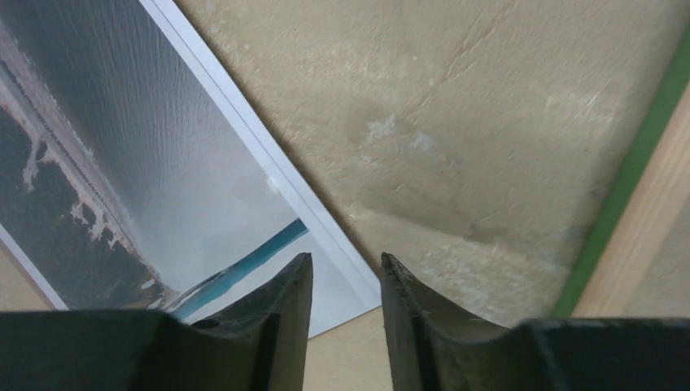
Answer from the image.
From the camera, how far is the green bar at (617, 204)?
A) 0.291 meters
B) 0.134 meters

B) 0.134 meters

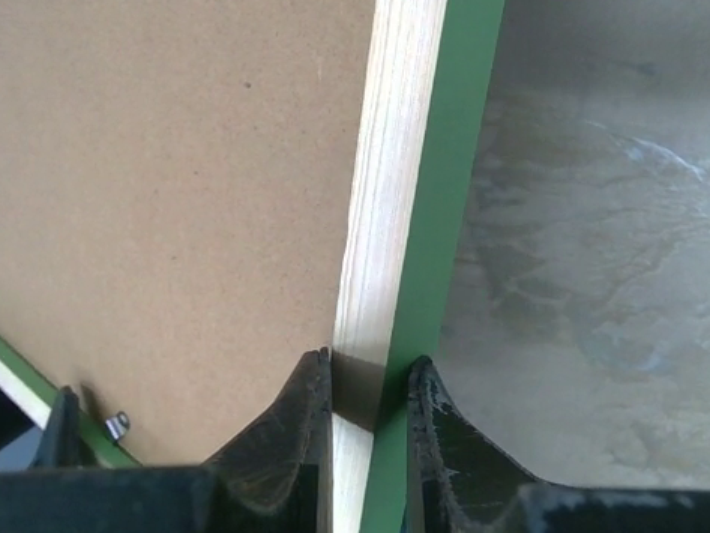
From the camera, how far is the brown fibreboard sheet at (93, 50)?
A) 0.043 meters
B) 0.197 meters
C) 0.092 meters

B) 0.197 meters

